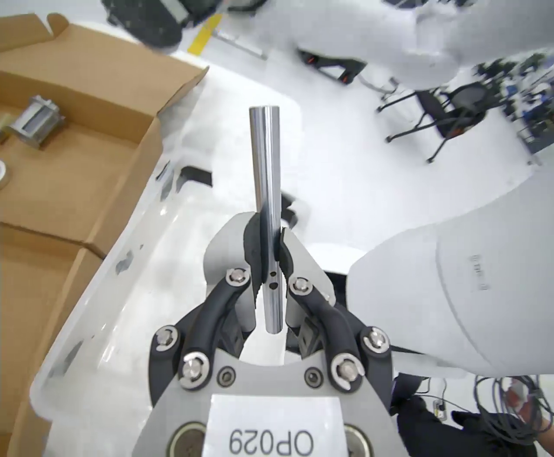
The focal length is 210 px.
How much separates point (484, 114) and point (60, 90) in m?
2.736

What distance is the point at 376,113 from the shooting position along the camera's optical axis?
214.7cm

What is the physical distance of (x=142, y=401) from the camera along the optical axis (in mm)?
223

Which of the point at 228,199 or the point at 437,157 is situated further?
the point at 437,157

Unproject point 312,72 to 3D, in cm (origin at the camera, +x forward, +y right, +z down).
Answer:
(200.9, 42.8, -160.7)

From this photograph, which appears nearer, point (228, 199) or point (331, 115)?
point (228, 199)

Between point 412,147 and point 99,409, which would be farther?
point 412,147

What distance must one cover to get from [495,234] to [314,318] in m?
0.263

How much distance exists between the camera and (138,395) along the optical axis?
22.4 cm

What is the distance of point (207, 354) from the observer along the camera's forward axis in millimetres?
63

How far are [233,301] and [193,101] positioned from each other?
48.6cm

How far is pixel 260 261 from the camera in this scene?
13.3cm

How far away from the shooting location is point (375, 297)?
32.1 centimetres

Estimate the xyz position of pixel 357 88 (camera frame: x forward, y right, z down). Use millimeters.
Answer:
(2210, 967, -1594)

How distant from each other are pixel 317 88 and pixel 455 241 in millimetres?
2191

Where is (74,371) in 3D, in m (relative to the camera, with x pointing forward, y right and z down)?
(0.196, -0.202, 0.143)

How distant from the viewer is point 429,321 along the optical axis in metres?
0.244

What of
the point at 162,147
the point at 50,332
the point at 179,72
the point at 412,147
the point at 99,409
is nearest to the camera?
the point at 50,332

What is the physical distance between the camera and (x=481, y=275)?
0.205 metres

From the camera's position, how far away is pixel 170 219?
317mm

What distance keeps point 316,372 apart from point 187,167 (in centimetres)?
28.7

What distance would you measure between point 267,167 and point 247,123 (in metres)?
0.413

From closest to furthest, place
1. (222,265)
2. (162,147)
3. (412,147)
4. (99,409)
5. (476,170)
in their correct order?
(222,265) < (99,409) < (162,147) < (412,147) < (476,170)
